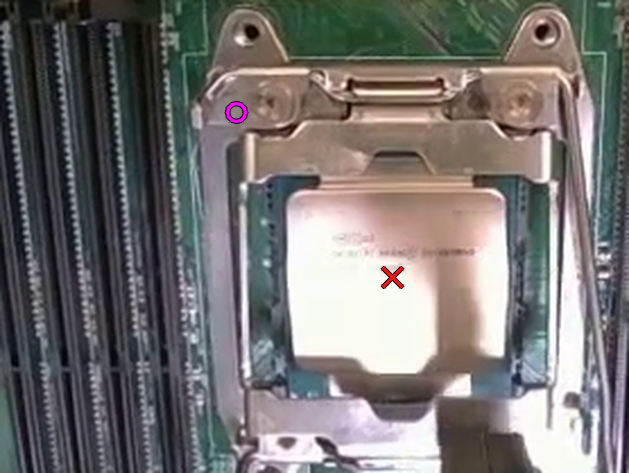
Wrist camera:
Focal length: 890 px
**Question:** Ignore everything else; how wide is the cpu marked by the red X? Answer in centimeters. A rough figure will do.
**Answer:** approx. 4 cm

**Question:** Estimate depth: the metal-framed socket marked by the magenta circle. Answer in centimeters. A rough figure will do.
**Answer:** approx. 17 cm

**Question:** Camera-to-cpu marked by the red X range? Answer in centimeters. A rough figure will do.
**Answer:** approx. 17 cm

